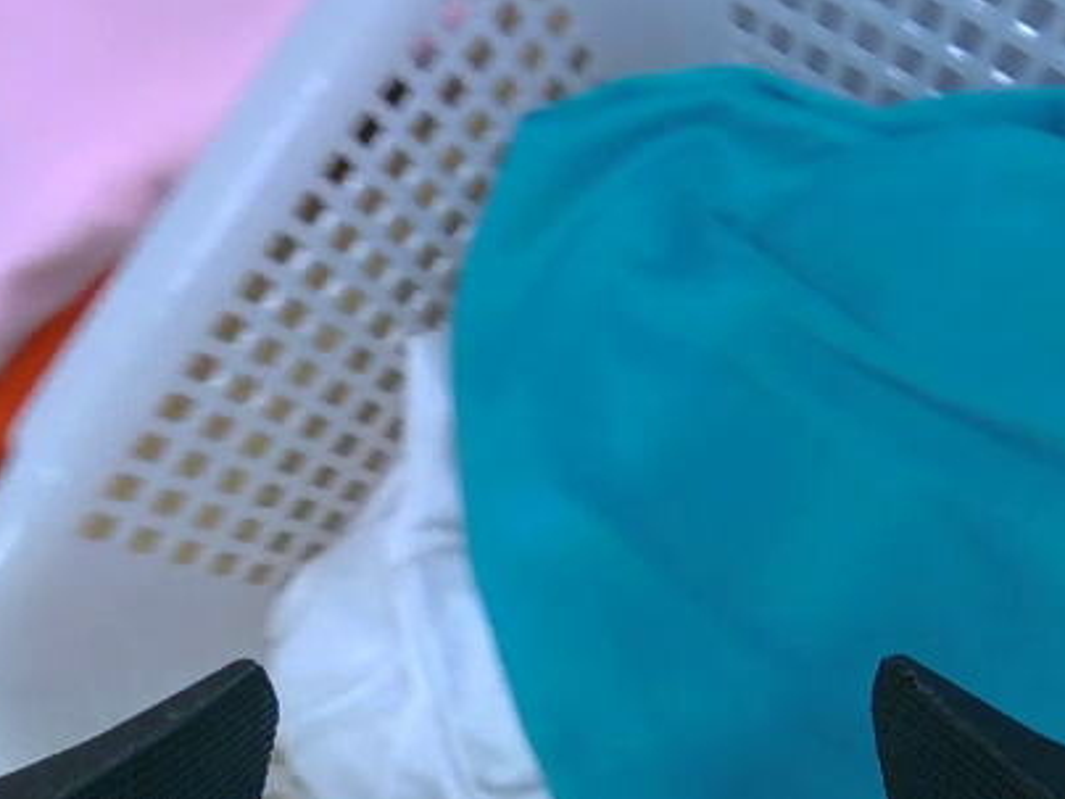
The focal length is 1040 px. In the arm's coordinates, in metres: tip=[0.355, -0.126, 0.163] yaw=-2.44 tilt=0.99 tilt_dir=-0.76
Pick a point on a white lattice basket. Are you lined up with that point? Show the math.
White lattice basket: at (370, 162)
Spot straight below the gripper: (629, 677)
Gap right in the picture ≈ -0.051 m
Gap up in the picture ≈ 0.109 m
Picture right, in the arm's axes = (cos(yaw), sin(yaw)) = (cos(-2.44), sin(-2.44)) = (-0.764, -0.645)
Picture up, in the arm's axes = (-sin(yaw), cos(yaw)) = (0.645, -0.764)
Move = gap right × picture right + gap up × picture up = -0.051 × (-0.764, -0.645) + 0.109 × (0.645, -0.764) = (0.109, -0.050) m
Target = tip + move = (0.355, -0.126) + (0.109, -0.050) = (0.464, -0.176) m
Length of the move = √(0.109² + (-0.050)²) = 0.120 m
Lined up (within 0.02 m)? 0.120 ≥ 0.02, so no
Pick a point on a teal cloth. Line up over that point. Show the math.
Teal cloth: at (989, 386)
Spot straight below the gripper: (629, 677)
Gap right in the picture ≈ 0.076 m
Gap up in the picture ≈ 0.059 m
Picture right, in the arm's axes = (cos(yaw), sin(yaw)) = (cos(-2.44), sin(-2.44)) = (-0.764, -0.645)
Picture up, in the arm's axes = (-sin(yaw), cos(yaw)) = (0.645, -0.764)
Move = gap right × picture right + gap up × picture up = 0.076 × (-0.764, -0.645) + 0.059 × (0.645, -0.764) = (-0.020, -0.094) m
Target = tip + move = (0.355, -0.126) + (-0.020, -0.094) = (0.335, -0.220) m
Length of the move = √((-0.020)² + (-0.094)²) = 0.096 m
Lined up already (within 0.02 m)? 0.096 ≥ 0.02, so no
